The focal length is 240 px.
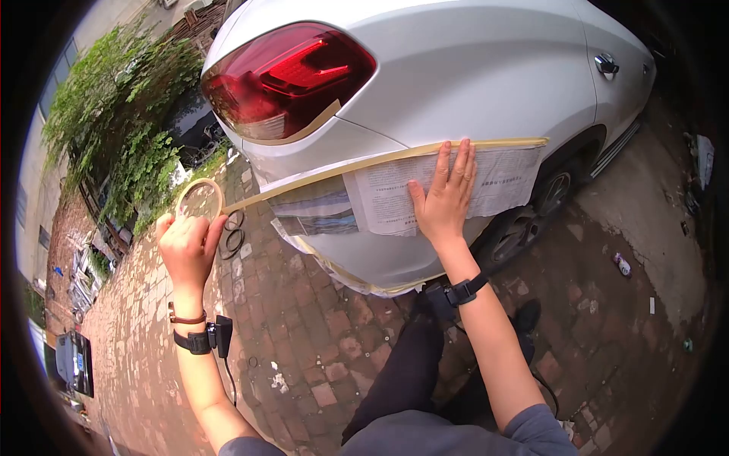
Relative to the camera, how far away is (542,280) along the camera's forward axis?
3.399 ft

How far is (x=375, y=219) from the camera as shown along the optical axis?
1.337 ft

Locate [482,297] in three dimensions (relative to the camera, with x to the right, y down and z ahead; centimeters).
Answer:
(17.4, 11.2, 33.9)

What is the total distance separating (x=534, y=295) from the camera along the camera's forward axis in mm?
984

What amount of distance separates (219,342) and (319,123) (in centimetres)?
37.4

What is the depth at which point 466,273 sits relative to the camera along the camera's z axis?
35.2 cm

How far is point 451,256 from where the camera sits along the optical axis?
0.36m

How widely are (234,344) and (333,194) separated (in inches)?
57.80

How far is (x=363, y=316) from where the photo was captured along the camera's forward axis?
1138mm

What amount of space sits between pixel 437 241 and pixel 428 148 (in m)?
0.15

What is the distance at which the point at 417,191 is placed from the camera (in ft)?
1.21

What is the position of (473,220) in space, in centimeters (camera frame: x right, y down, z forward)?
(20.4, -1.5, 45.0)

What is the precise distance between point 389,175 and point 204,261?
305 millimetres

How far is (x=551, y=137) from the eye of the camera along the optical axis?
36.4 cm

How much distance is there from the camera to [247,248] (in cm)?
162.4

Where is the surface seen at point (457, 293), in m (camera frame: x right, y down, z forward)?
(0.137, 0.106, 0.358)

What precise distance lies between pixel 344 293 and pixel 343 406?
2.060 feet
